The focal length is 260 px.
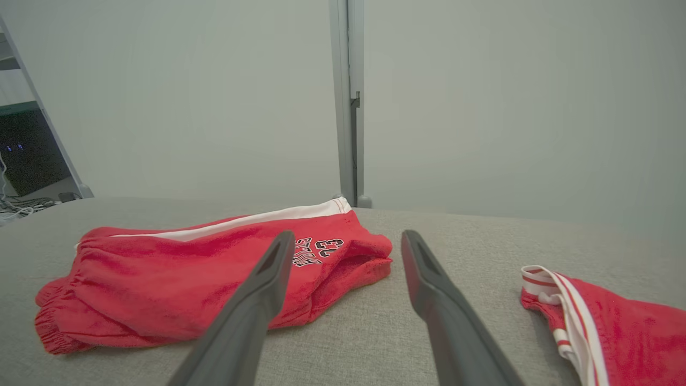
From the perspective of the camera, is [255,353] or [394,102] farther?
[394,102]

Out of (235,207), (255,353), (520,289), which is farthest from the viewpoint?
(235,207)

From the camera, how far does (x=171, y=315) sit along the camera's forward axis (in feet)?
0.583

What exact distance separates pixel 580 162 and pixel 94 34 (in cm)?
125.4

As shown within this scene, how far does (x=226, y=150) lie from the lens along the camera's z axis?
0.762m

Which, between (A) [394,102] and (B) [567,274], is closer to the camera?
(B) [567,274]

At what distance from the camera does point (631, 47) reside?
45.7cm

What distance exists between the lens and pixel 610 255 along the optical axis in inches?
11.09

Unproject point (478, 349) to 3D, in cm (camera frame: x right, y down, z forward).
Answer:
(3.2, 3.1, 6.1)

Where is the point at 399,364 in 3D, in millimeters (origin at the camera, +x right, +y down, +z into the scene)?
(38, 101, 179)

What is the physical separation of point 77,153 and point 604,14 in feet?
4.841

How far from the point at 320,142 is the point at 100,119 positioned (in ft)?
2.344

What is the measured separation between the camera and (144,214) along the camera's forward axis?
41.4 centimetres

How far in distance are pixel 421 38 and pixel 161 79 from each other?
2.189 feet

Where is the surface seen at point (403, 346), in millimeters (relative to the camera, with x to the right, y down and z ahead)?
(44, 94, 190)

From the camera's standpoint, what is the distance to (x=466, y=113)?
58.0 cm

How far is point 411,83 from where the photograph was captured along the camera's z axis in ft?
1.888

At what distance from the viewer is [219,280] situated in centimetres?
20.6

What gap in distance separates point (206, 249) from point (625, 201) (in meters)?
0.866

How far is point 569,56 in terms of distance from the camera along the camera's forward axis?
489 millimetres

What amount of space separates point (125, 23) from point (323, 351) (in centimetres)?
91.1

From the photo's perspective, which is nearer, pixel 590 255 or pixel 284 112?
pixel 590 255

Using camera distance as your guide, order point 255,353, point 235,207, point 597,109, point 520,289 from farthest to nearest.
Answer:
1. point 597,109
2. point 235,207
3. point 520,289
4. point 255,353
